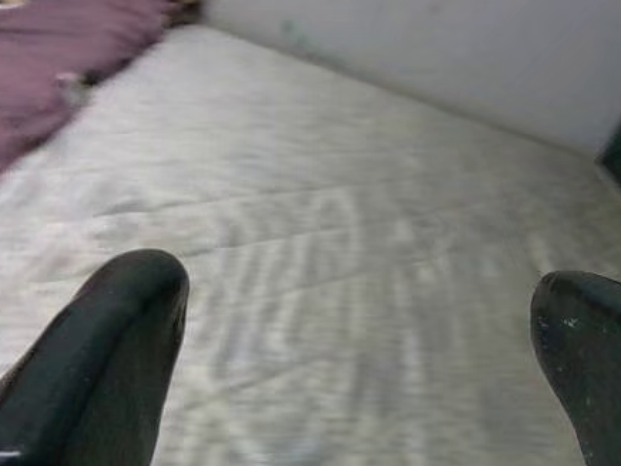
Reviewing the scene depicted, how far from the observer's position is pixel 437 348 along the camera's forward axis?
65.9 centimetres

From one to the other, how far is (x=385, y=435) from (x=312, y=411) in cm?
7.2

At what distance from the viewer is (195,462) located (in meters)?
0.45

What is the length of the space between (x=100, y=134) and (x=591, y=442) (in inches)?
32.20

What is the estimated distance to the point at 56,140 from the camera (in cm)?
76.8

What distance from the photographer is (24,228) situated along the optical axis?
0.61m

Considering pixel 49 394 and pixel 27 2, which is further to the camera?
pixel 27 2

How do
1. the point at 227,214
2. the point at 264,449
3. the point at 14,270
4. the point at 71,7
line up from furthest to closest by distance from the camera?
the point at 71,7 → the point at 227,214 → the point at 14,270 → the point at 264,449

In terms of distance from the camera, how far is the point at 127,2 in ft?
3.79

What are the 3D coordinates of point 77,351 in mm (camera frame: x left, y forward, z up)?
(27, 67, -14)

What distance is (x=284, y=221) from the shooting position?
30.46 inches

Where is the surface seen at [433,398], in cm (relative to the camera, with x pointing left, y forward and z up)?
(-12.8, 59.0, -17.2)

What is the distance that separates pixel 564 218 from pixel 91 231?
2.767 ft

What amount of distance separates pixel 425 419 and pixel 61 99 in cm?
64.5

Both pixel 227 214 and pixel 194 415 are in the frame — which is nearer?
pixel 194 415

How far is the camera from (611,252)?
101.6cm

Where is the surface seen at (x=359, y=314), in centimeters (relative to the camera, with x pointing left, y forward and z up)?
(-5.7, 66.5, -9.4)

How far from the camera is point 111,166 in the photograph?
0.76 m

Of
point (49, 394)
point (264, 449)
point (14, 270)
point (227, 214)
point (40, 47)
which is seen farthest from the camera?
point (40, 47)

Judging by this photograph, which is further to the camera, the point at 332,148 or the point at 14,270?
the point at 332,148

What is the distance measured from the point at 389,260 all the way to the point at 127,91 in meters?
0.51

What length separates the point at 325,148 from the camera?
0.99 metres

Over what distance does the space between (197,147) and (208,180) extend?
88mm
